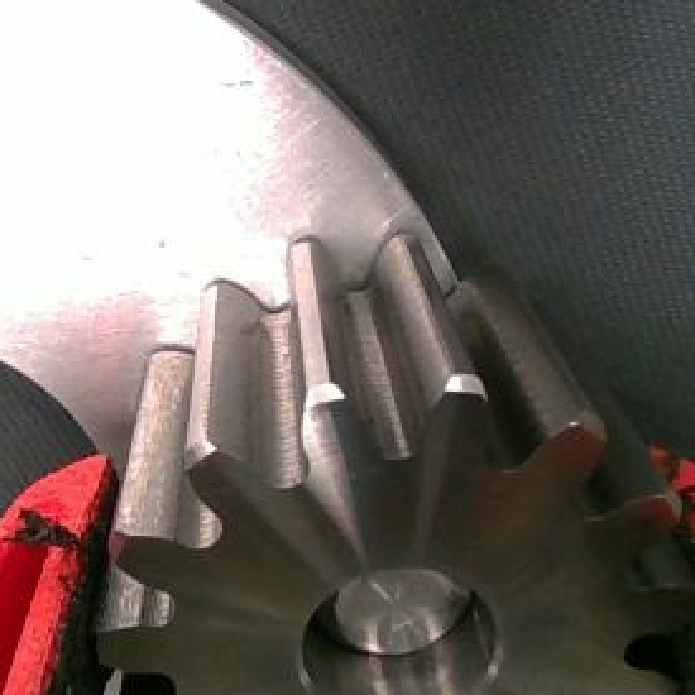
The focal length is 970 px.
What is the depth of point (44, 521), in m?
0.079
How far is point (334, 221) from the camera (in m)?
0.100
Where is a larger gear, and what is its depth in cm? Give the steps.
Location: (390, 562)
Edge pixels: (115, 547), (668, 534)
Apparent span = sqrt((668 - 115)^2 + (547 - 534)^2) = 553 px
True span ≈ 4.2 cm
Distance = focal length * true span / apparent span = 970 * 4.2 / 553 = 7.4 cm
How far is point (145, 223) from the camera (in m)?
0.098
